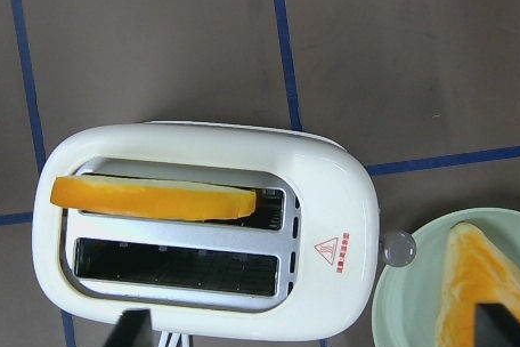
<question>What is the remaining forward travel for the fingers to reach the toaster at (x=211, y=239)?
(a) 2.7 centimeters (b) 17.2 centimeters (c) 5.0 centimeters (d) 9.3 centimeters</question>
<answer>(b) 17.2 centimeters</answer>
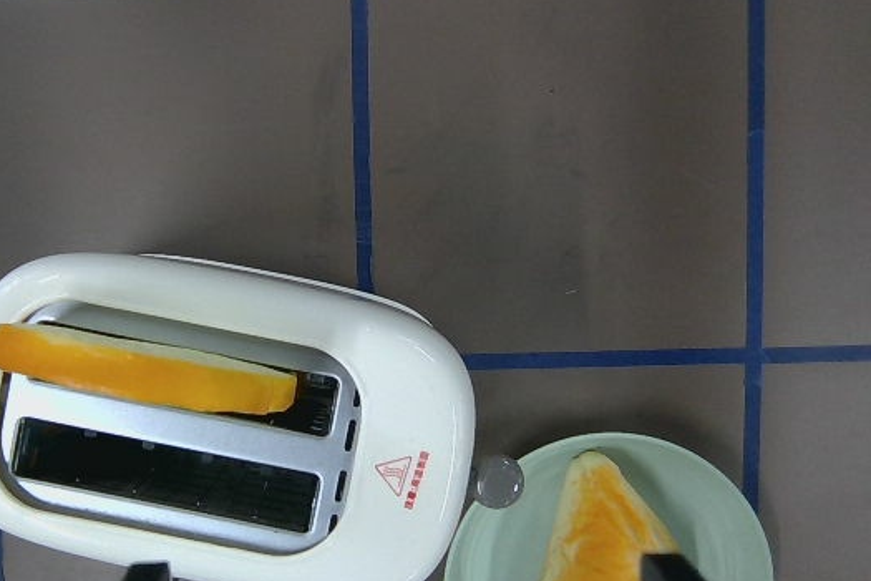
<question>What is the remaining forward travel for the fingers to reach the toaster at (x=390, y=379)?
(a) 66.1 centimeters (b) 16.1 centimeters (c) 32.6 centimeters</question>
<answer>(b) 16.1 centimeters</answer>
